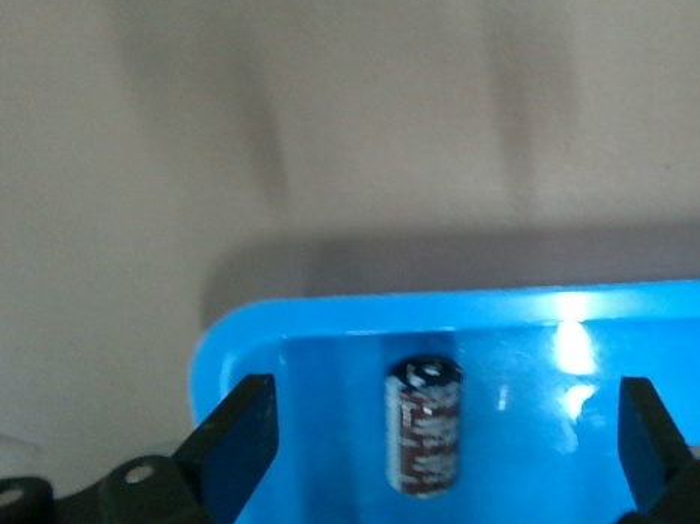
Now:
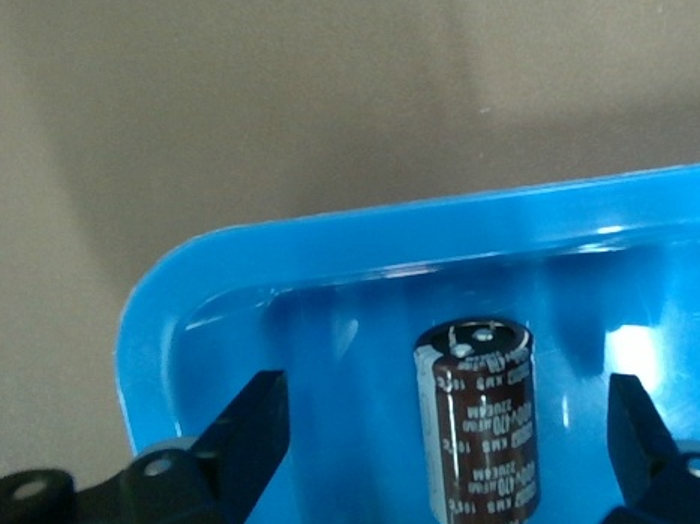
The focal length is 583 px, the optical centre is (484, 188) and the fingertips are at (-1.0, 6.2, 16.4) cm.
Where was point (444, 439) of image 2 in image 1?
[400, 436]
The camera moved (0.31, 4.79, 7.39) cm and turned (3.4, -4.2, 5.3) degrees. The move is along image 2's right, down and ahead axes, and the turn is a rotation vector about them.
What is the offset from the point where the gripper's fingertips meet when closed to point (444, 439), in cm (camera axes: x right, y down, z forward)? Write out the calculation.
In image 1: (400, 436)
Lens distortion: small
Corrected for the turn = (400, 436) rotated by (-3.4, 4.2, -5.3) degrees = (467, 481)
Shift in y = 481 - 439 = 42 px
Pixels from centre = 481 - 188 = 293 px
Depth = (focal length * move down - pixels from centre * move ahead) / shift = (583 * 4.79 - 293 * 7.39) / 42 = (2792.57 - 2165.27) / 42 = 627.3 / 42 = 14.9 cm
Right of the camera = (x - centre x) * depth / focal length = (444 - 484) * 14.9 / 583 = -1.0 cm
Down from the camera = (y - centre y) * depth / focal length = (439 - 188) * 14.9 / 583 = 6.4 cm
Offset = (right, down, depth) - fingertips = (-1.0, 6.4, 14.9) - (-1.0, 6.2, 16.4) = (0.0, 0.2, -1.5) cm
Between the fingers? yes
